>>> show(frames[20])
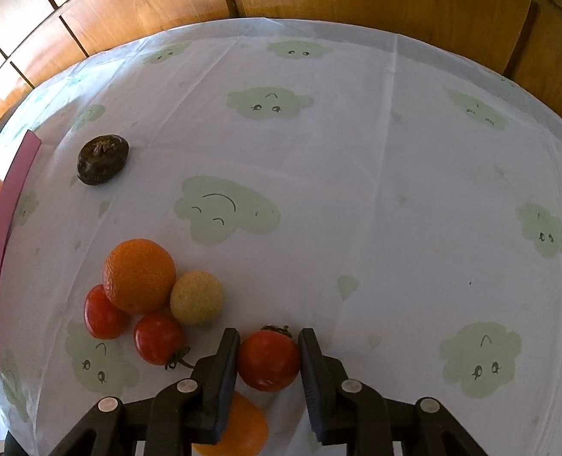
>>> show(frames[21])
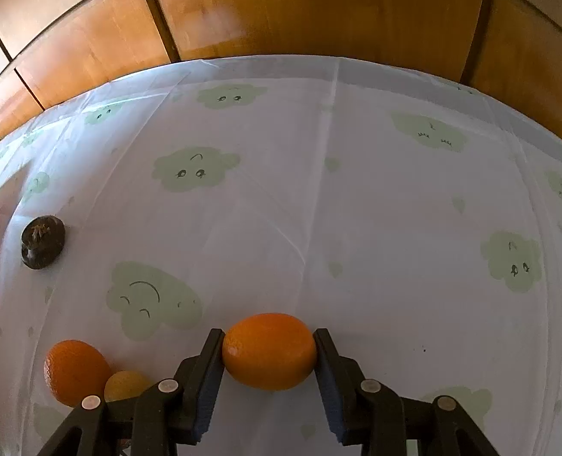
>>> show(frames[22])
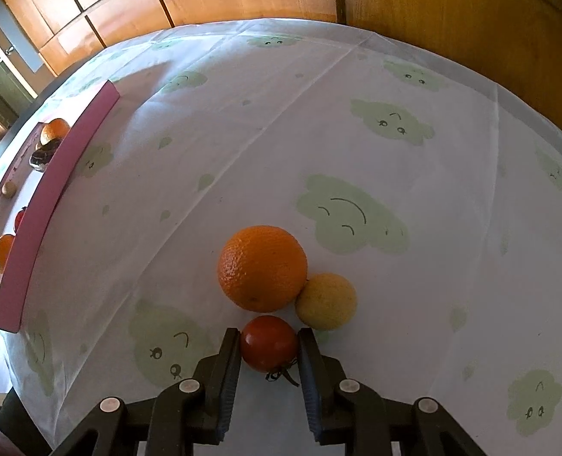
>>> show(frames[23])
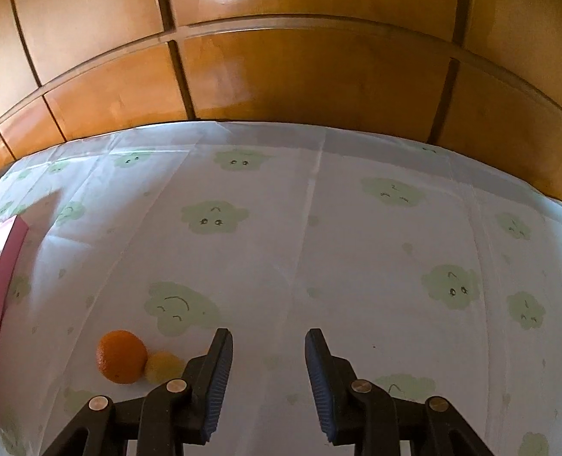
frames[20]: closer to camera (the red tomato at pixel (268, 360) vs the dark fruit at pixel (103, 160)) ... the red tomato
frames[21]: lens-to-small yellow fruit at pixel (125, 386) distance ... 0.090m
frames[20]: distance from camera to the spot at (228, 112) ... 0.188m
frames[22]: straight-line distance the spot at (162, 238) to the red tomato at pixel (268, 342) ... 0.095m
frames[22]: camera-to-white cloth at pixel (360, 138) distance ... 0.175m
